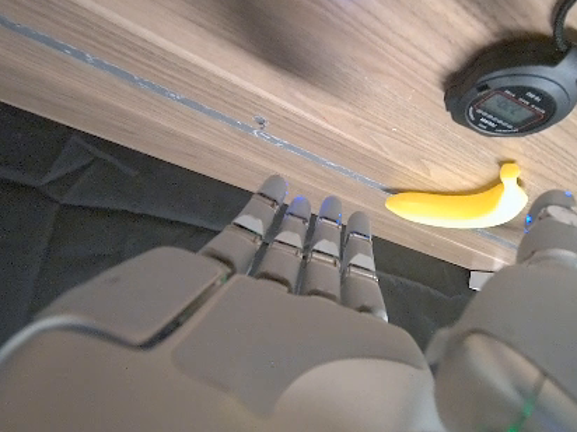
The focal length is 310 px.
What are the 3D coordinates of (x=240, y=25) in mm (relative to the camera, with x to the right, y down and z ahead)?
(-26, -105, 200)

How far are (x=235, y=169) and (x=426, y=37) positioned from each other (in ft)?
1.184

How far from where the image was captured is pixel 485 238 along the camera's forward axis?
1.516 ft

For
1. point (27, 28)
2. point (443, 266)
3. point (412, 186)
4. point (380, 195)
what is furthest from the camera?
point (443, 266)

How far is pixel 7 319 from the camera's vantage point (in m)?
0.484

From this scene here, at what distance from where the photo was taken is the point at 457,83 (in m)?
0.168

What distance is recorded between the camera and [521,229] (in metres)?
0.379

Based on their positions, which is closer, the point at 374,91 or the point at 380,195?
the point at 374,91

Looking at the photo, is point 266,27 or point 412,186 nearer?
point 266,27

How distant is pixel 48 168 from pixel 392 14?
52.9 cm

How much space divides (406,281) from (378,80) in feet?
1.889

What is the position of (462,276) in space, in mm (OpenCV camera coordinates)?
(473, 151, 765)

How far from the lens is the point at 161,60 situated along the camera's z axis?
10.52 inches

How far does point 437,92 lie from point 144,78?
0.808 feet

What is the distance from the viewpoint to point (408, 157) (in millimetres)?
285

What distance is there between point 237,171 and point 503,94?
0.388 meters

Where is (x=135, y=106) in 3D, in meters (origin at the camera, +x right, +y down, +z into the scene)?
(-0.156, -0.106, 0.371)

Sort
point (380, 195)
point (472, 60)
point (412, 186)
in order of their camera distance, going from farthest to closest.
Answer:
point (380, 195) → point (412, 186) → point (472, 60)

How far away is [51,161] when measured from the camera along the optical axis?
51.9 cm

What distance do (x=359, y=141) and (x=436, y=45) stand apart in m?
0.129

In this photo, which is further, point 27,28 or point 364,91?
point 27,28

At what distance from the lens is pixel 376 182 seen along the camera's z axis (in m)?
0.372

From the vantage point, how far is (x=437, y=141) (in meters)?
0.244
